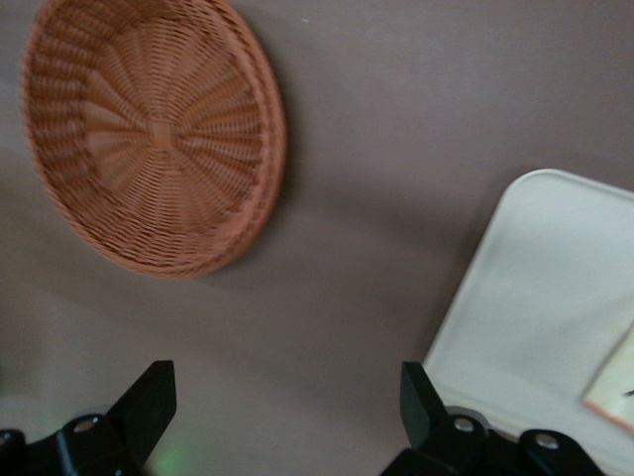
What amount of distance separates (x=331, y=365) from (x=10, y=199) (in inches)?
18.47

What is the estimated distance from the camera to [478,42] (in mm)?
322

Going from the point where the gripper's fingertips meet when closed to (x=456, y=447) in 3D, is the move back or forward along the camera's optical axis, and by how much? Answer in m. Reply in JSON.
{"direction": "back", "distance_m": 0.069}

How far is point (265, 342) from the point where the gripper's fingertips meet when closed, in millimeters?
313

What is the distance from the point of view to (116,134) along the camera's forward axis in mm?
423

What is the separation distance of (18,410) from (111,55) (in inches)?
23.18

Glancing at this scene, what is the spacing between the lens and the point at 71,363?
1.848ft

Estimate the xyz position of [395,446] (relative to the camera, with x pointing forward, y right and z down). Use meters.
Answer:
(0.461, 0.092, 0.245)

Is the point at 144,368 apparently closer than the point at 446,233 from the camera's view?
No

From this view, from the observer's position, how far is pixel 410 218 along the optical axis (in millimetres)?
378

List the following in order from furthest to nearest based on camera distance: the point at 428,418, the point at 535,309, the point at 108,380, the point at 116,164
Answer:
the point at 108,380, the point at 116,164, the point at 535,309, the point at 428,418

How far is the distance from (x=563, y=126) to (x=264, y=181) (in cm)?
26.2

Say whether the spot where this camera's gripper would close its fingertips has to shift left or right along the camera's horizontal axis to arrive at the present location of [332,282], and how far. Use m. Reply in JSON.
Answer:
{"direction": "right", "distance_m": 0.026}

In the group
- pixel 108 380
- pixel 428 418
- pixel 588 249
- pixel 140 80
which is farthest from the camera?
pixel 108 380

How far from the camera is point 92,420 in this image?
107mm

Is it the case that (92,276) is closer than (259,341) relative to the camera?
No

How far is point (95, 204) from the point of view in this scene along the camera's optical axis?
0.436 m

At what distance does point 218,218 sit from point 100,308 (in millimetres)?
244

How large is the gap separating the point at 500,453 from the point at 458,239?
29.3 cm

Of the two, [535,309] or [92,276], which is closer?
[535,309]

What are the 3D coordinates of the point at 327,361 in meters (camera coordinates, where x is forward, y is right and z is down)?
(0.451, 0.009, 0.139)

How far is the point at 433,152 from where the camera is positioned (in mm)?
355

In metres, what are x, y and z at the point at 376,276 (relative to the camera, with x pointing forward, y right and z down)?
(0.404, 0.060, 0.035)

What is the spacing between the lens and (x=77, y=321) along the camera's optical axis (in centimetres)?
53.6

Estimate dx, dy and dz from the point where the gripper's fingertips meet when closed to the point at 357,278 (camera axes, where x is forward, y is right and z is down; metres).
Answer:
(0.247, 0.052, -0.015)

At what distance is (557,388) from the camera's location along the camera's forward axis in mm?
388

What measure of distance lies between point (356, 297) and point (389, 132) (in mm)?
175
